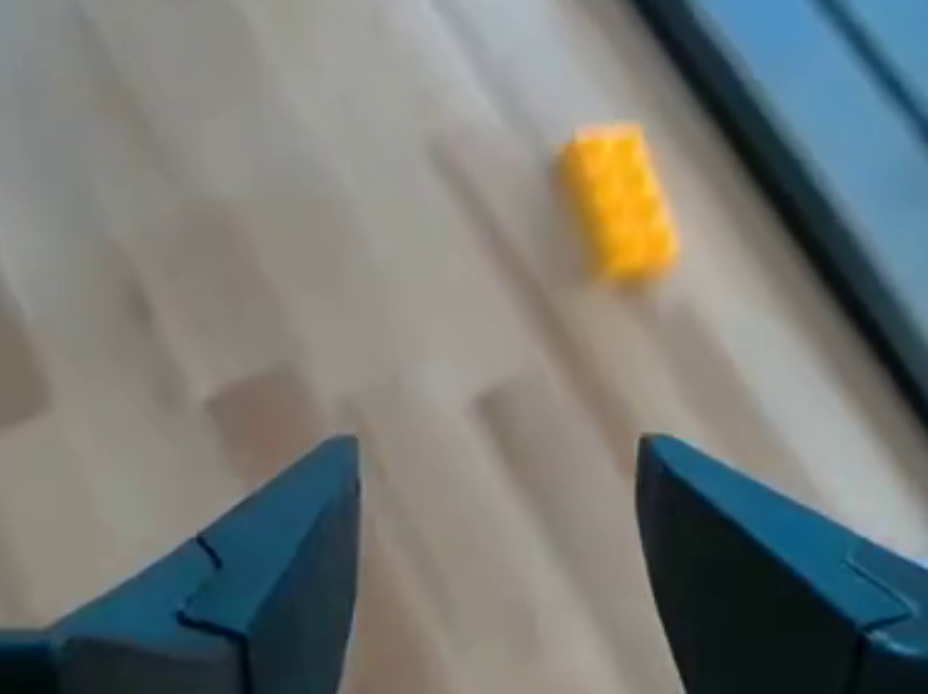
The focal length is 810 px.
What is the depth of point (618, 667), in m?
0.299
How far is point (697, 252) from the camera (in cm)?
37.5
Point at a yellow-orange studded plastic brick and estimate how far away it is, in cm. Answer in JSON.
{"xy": [618, 192], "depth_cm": 34.7}
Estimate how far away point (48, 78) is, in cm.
32.9
